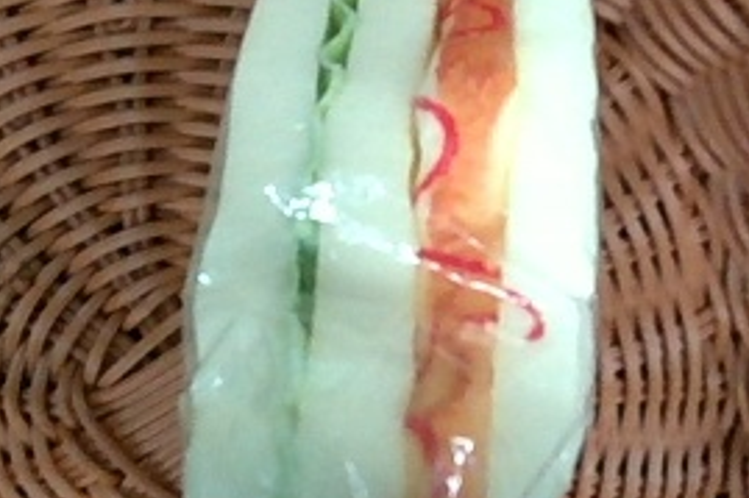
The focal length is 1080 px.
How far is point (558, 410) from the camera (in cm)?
12.8
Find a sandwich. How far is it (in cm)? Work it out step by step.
Position in the image: (407, 307)
Edge pixels: (190, 323), (594, 332)
Size in the image = √((594 - 190)² + (332 - 323)²) = 404 px
Real size ≈ 4.8 cm
Depth = focal length · real size / size in the image = 1080 · 4.8 / 404 = 12.8 cm
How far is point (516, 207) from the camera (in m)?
0.135
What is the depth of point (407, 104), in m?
0.141
